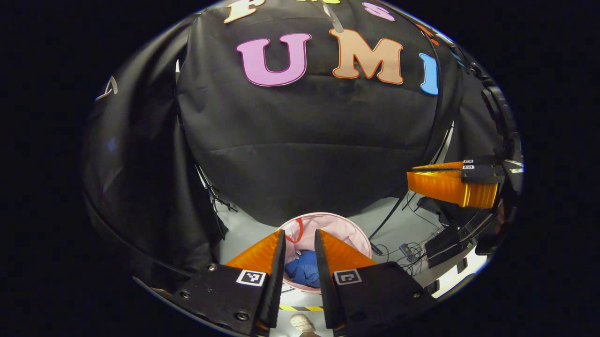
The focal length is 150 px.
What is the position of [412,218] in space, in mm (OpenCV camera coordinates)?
(685, 335, 670)

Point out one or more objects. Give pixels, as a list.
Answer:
- blue knitted cloth [304,271]
- round pink hamper [348,230]

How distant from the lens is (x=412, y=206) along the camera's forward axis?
71.3 centimetres

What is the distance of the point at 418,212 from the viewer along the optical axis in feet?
2.25

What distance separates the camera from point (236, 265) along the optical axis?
7.0 cm

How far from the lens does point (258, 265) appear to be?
7.4 centimetres

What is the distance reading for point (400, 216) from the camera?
2.289 ft

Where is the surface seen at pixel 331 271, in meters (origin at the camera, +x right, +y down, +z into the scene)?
(0.019, 0.067, 0.067)

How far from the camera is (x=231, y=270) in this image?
58 millimetres

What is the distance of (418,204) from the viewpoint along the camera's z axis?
2.248 ft

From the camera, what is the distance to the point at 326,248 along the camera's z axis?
97 millimetres
